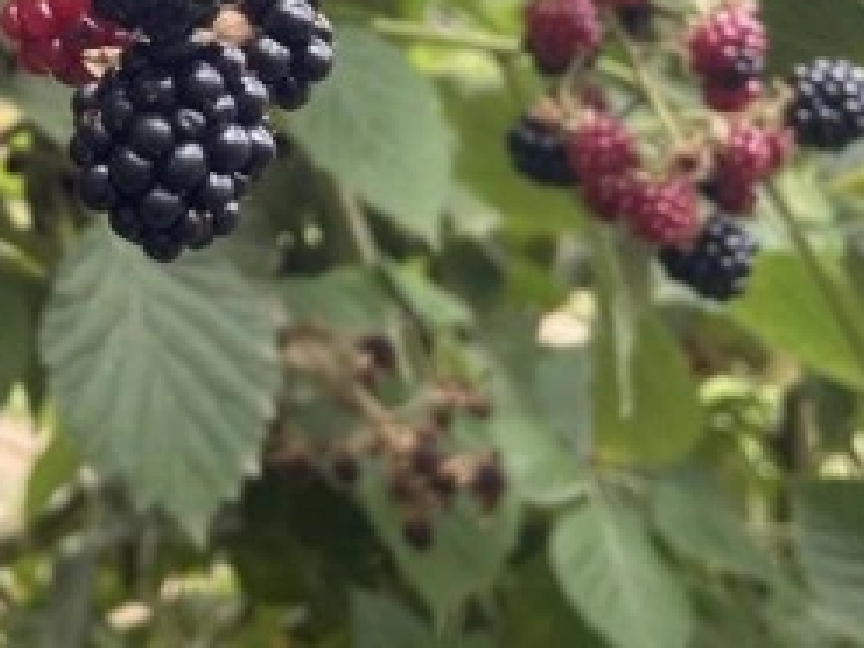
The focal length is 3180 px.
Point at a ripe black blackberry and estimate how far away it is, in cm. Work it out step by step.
Location: (173, 145)
Opposite edges: (124, 239), (222, 43)
Span in the image = sqrt((222 - 124)^2 + (239 - 43)^2) = 219 px
Actual span: about 2.5 cm
Distance = focal length * actual span / span in the image = 3180 * 2.5 / 219 = 36.3 cm
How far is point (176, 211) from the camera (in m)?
0.36
